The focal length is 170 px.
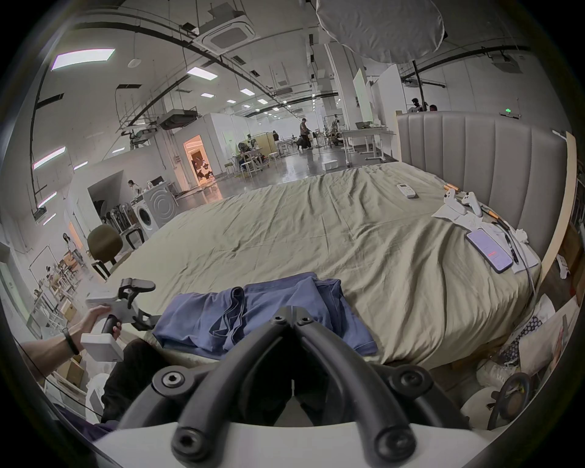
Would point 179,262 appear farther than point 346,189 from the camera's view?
No

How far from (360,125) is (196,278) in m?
4.05

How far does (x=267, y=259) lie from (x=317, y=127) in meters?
7.89

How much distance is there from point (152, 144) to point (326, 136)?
25.865 ft

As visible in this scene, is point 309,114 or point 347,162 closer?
point 347,162

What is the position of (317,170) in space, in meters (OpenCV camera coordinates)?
(0.545, -1.407, 3.652)

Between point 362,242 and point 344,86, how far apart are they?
20.947ft

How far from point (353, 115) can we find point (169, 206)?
585.9 cm

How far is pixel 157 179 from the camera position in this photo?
580.2 centimetres

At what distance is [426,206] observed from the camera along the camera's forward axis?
1.622 feet

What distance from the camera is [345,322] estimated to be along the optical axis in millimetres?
254

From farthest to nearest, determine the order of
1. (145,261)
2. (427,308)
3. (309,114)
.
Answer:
1. (309,114)
2. (145,261)
3. (427,308)

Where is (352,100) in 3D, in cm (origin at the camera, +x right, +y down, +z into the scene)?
(199.2, -443.8, 440.6)

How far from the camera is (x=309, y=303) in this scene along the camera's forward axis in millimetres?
280

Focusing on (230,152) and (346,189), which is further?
(230,152)

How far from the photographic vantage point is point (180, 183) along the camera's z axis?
6.59m

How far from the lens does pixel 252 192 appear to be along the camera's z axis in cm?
119.2

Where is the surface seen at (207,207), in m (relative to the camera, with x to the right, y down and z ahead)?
(-0.638, -0.197, 1.193)

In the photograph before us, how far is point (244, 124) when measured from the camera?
267.81 inches

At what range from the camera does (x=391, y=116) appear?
2.39m

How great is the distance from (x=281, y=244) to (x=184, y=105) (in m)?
8.44

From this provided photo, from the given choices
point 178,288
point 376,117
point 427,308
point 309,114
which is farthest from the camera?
point 309,114

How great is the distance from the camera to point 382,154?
319.6cm
